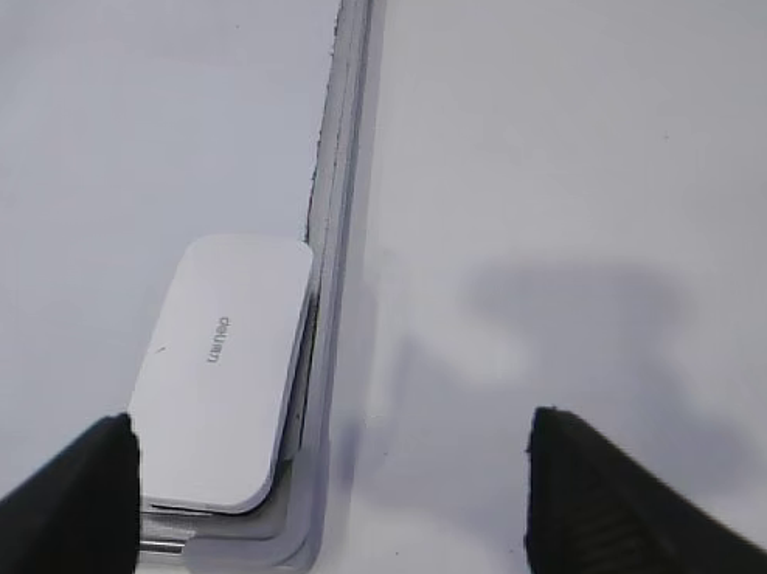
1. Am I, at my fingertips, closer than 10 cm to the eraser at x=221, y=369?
no
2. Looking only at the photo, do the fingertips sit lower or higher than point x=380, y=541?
higher
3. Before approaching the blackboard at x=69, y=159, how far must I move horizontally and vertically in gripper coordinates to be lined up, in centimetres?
left 14.2 and down 3.4
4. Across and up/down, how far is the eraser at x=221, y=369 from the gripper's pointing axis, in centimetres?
left 4.1 and down 8.0
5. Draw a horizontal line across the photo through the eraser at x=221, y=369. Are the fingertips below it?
yes
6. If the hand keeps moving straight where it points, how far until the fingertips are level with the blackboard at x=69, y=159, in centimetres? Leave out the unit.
33.4
